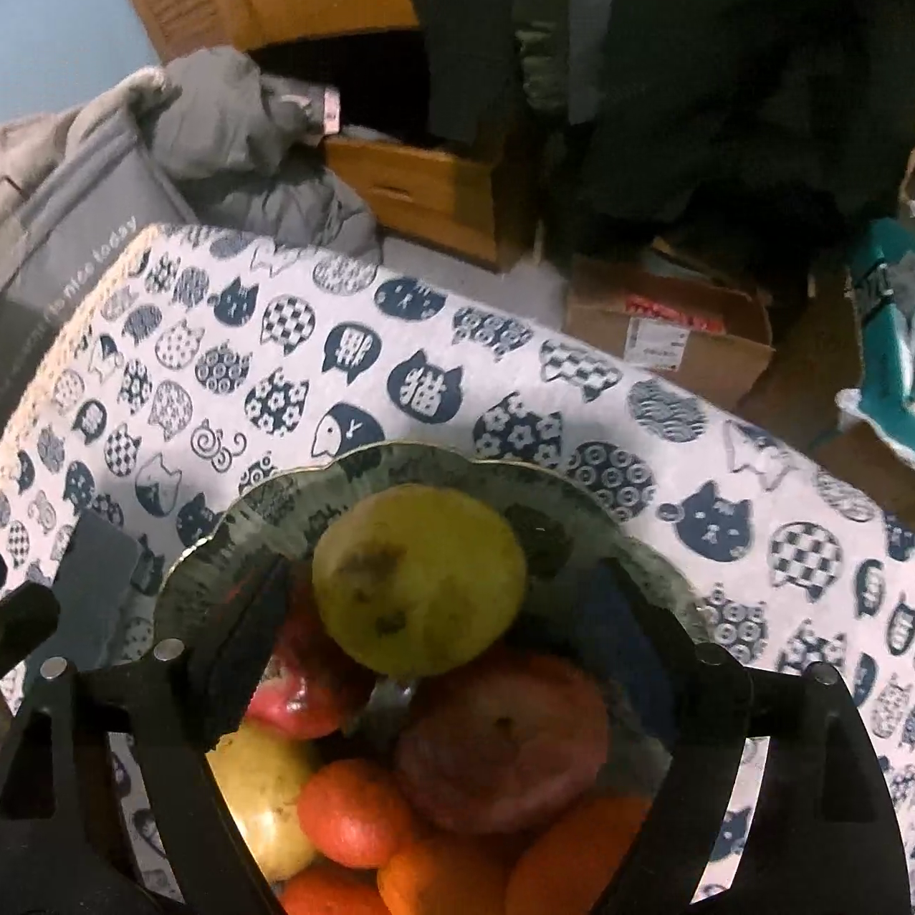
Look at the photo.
**Question:** how wide would u say the yellow fruit is
Answer in a sentence.
**Answer:** To grasp the yellow fruit, the gripper must open about 6.1 cm.

**Question:** The cat-print tablecloth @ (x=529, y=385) from the cardboard box @ (x=673, y=327), distance? Answer in a sentence.
**Answer:** The Euclidean distance from the cat-print tablecloth to the cardboard box measures 34.9 cm.

**Question:** Work out how far the cardboard box is from the camera's viewpoint. Answer in a sentence.
**Answer:** The photo places the cardboard box at a depth of 44.6 cm.

